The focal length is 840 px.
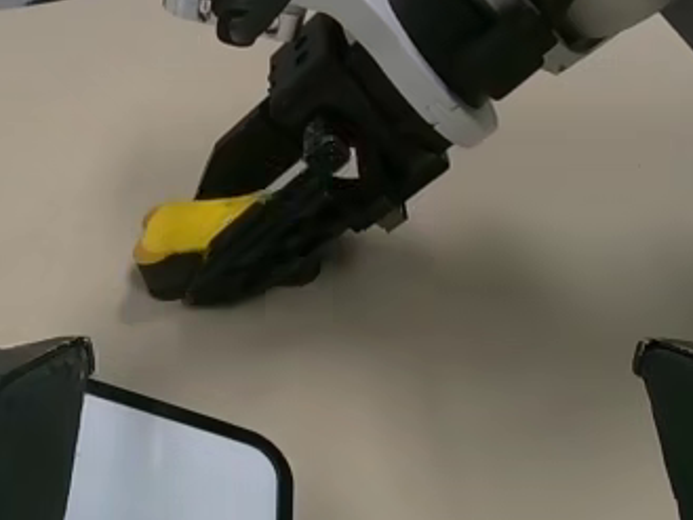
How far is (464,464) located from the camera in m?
0.248

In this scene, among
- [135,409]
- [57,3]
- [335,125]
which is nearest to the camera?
[135,409]

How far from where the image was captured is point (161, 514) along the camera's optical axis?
0.204 m

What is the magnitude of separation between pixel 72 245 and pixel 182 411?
0.164 metres

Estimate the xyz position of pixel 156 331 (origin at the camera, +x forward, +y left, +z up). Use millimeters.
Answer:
(313, 72, -27)

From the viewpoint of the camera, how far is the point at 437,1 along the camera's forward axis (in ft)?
0.834

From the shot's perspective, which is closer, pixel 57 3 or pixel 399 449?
pixel 399 449

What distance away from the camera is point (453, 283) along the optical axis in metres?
0.308

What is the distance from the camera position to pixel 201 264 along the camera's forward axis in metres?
0.313

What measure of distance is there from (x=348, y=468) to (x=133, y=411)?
2.71 inches

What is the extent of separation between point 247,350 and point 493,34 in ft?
0.442

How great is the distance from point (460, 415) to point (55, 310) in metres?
0.172

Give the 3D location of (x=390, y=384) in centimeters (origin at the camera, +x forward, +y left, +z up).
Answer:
(27.4, -1.4, -4.1)

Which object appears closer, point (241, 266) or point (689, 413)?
point (689, 413)

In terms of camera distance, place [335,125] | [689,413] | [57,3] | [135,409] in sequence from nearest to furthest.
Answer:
[689,413] < [135,409] < [335,125] < [57,3]

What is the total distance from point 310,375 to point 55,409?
195 millimetres

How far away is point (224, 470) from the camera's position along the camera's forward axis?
8.74 inches

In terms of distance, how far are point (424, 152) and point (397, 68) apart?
0.034 m

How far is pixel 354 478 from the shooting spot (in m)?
0.248

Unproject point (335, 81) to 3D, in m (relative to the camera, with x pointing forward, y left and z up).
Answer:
(0.273, 0.004, 0.058)

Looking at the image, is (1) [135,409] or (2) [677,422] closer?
(2) [677,422]

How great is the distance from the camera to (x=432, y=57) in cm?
25.9

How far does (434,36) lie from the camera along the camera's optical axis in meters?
0.257
